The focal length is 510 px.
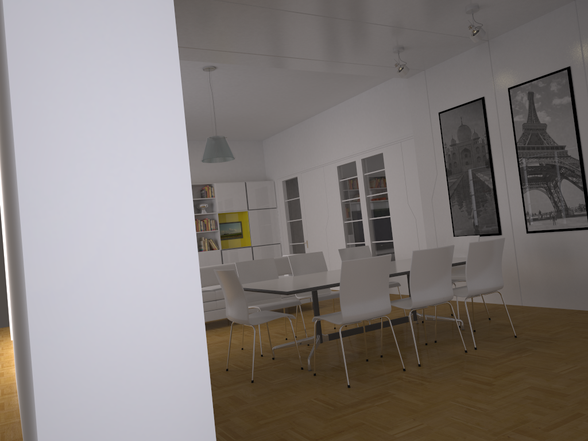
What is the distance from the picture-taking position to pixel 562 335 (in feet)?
15.1

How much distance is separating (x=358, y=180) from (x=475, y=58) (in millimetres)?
3179

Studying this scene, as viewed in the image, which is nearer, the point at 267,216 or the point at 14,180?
the point at 14,180

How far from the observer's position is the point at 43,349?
1130 mm

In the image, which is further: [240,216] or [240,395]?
[240,216]

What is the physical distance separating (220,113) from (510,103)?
16.6 feet

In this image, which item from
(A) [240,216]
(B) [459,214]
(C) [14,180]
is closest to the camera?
(C) [14,180]

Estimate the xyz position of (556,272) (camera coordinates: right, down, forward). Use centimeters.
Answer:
(300, 72, 583)

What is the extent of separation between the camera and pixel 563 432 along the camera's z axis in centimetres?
262

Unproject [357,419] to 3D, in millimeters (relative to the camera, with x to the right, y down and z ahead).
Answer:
(386, 1275, 3097)

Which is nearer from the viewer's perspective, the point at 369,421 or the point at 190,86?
the point at 369,421

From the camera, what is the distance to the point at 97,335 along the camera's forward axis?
1188mm

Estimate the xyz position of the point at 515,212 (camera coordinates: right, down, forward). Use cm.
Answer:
(271, 3, 623)

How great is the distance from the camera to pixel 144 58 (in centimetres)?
131

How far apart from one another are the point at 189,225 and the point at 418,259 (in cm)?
313

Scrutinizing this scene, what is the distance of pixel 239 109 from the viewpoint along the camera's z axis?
9164 millimetres

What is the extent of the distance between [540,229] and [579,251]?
500 mm

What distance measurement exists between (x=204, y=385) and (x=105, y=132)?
68 cm

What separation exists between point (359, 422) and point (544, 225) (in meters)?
3.94

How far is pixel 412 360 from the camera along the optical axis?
4.30 metres

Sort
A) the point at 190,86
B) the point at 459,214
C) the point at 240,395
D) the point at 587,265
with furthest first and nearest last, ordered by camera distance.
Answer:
the point at 190,86, the point at 459,214, the point at 587,265, the point at 240,395

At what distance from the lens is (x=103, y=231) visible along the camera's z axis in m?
1.22

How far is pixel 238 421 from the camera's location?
10.8 ft
